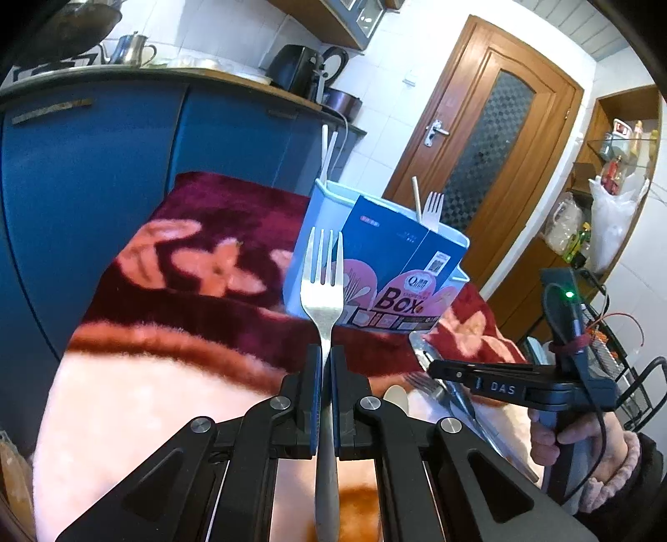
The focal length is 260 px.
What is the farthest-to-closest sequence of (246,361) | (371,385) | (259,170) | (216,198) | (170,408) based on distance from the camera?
(259,170) > (216,198) > (371,385) > (246,361) > (170,408)

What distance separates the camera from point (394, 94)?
1.178m

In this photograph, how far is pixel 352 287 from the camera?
0.709ft

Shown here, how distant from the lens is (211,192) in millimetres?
360

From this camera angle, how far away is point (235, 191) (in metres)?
0.391

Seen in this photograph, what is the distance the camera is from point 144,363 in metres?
0.135

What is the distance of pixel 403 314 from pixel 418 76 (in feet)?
5.120

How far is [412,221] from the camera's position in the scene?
0.186 m

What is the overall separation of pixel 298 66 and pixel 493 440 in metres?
1.276

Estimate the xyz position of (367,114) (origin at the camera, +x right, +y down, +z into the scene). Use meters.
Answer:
(0.240, -1.030, 1.293)

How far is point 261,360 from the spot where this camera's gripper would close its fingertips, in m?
0.070

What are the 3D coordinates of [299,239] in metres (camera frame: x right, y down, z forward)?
(-0.026, -0.042, 0.234)

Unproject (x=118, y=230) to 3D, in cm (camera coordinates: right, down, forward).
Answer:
(-42.9, -11.3, 38.9)

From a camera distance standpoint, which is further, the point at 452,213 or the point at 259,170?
the point at 452,213

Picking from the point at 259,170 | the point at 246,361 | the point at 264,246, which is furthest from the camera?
the point at 259,170

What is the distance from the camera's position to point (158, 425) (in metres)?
0.110

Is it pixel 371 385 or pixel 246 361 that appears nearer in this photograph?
pixel 246 361

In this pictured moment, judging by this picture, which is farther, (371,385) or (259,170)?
(259,170)

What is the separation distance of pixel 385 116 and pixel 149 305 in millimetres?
1570

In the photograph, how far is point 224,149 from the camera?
555 millimetres

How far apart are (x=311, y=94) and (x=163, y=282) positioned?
3.647 feet

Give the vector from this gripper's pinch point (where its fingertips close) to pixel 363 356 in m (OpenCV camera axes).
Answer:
(0.032, 0.028, 0.091)

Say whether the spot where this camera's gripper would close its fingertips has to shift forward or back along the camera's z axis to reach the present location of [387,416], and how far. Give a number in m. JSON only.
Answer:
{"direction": "back", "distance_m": 0.061}

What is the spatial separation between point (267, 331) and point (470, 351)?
25.6 centimetres

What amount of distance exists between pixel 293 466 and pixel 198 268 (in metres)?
0.200

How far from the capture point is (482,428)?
0.193 m

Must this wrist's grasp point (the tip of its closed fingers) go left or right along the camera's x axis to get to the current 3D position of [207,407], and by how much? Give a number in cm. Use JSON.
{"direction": "left", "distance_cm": 7.4}
